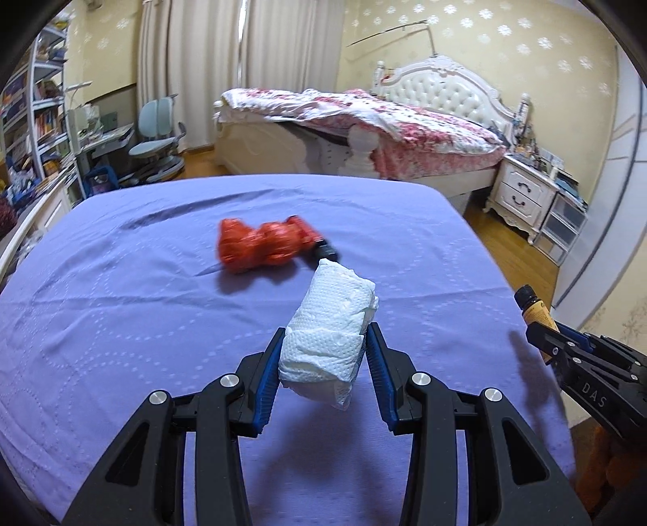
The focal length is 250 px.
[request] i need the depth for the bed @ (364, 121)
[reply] 57.4 cm.
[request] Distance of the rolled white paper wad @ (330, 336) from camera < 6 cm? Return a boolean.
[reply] False
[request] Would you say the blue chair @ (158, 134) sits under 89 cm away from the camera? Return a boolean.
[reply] False
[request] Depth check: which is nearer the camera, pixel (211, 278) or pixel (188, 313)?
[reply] Pixel (188, 313).
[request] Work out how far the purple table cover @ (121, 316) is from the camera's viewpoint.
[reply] 16.5 cm.
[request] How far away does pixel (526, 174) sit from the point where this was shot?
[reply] 132.8 cm.
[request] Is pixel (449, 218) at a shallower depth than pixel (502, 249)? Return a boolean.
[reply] True
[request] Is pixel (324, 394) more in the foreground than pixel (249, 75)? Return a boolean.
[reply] True
